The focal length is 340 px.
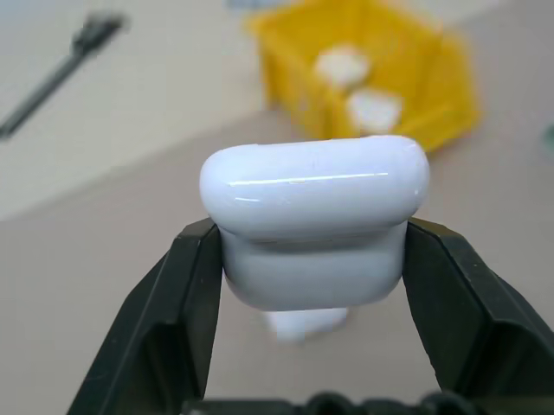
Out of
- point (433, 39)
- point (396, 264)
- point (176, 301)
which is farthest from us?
point (433, 39)

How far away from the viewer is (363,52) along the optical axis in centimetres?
31.6

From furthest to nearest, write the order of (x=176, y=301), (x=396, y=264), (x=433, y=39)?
(x=433, y=39), (x=396, y=264), (x=176, y=301)

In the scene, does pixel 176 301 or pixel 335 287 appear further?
pixel 335 287

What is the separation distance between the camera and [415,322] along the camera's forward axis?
0.278ft

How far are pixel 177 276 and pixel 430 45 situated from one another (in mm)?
261

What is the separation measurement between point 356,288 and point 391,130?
0.206 m

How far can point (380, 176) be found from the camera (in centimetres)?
7.3

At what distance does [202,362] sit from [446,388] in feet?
0.166

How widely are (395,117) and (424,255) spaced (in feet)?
0.708

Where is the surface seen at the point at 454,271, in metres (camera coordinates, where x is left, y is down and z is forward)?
(-0.036, 0.013, 0.069)

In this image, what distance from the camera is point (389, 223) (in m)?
0.077

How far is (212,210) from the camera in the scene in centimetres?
7.8

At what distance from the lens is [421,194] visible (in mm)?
74

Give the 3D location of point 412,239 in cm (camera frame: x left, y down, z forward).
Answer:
(-3.5, 0.8, 8.8)

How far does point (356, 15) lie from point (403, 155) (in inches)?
11.25

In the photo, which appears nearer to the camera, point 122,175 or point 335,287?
point 335,287

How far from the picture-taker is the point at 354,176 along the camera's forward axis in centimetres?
7.4

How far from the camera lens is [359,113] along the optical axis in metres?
0.274

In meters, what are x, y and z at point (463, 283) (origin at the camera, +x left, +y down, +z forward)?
(-0.036, 0.015, 0.066)

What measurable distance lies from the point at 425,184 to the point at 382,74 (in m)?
0.266

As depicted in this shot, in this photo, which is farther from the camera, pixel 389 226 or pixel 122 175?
pixel 122 175

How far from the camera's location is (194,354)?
6.5 centimetres
